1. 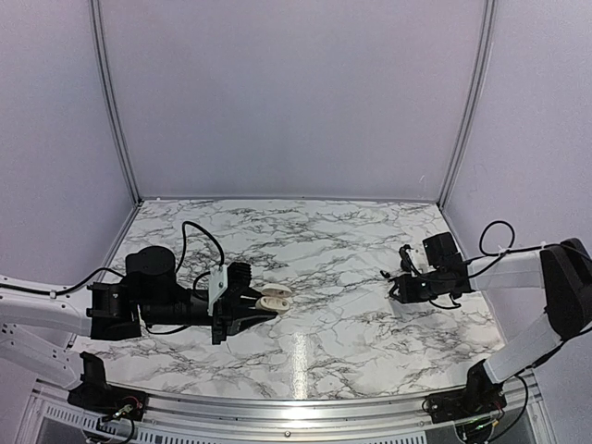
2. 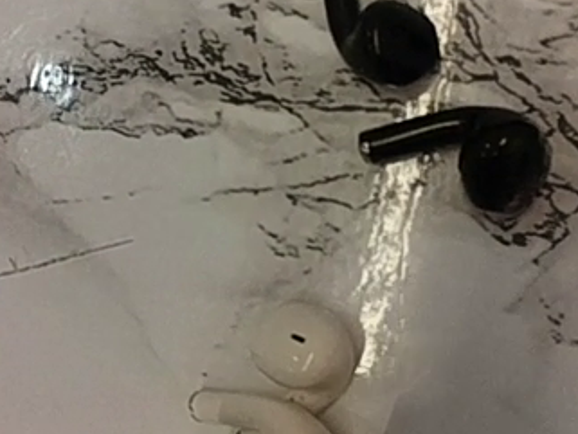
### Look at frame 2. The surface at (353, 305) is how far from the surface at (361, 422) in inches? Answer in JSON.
{"estimate_in": 0.9}

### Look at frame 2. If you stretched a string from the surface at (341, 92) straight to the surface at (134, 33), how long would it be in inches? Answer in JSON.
{"estimate_in": 1.9}

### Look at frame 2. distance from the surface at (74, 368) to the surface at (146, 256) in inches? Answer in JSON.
{"estimate_in": 1.2}

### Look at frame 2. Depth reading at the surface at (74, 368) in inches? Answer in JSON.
{"estimate_in": 5.0}

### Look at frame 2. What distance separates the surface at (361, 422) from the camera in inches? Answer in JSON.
{"estimate_in": 4.4}

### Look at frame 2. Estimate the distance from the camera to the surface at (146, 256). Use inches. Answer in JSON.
{"estimate_in": 4.8}

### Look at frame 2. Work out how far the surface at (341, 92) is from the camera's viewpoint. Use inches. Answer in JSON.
{"estimate_in": 4.5}

